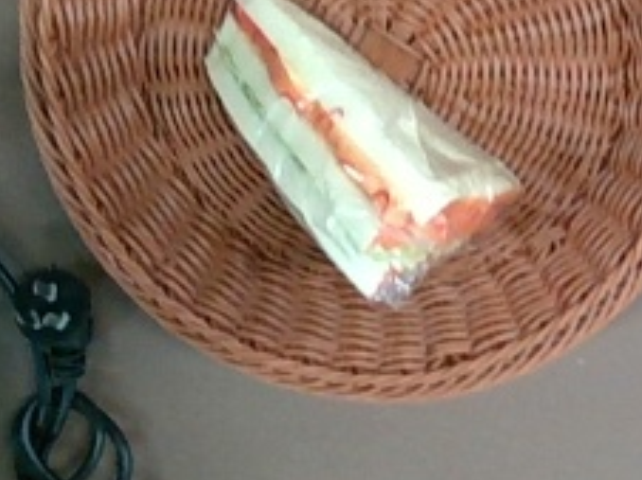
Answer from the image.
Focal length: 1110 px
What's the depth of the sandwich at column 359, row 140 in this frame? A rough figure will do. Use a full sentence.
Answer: The distance from the camera to the sandwich at column 359, row 140 comes out to 43 centimeters.
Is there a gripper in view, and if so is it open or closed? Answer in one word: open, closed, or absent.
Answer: Absent
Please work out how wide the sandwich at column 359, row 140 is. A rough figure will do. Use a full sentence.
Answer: Side to side, the width of the sandwich at column 359, row 140 is about 7 centimeters.
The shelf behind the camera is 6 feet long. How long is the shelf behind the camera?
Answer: 6 feet
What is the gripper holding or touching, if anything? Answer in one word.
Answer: Nothing
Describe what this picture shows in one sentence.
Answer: A wrapped sandwich lies in a round brown wicker basket on a grey-brown surface, with a black power plug and cord to the left.
